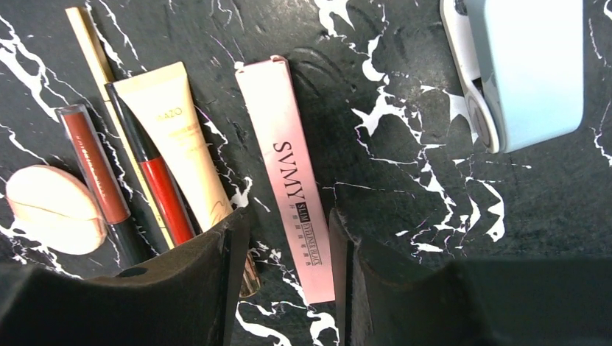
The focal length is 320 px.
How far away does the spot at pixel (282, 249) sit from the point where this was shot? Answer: Approx. 182 millimetres
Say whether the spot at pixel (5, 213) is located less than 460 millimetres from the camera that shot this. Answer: Yes
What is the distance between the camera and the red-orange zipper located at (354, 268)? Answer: I don't see any red-orange zipper in this image.
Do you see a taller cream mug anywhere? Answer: No
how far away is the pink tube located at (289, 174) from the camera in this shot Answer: Approx. 143 millimetres
